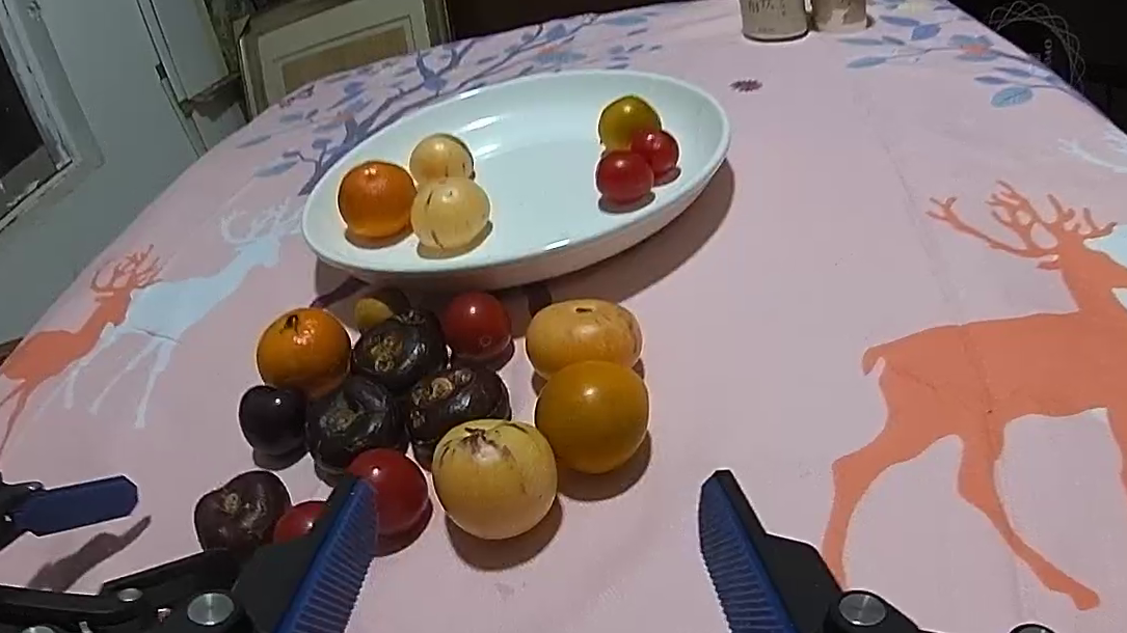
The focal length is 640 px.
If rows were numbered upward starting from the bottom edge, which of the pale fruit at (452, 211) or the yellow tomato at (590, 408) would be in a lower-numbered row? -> the yellow tomato
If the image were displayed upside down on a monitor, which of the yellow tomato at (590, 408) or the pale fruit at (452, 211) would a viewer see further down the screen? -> the pale fruit
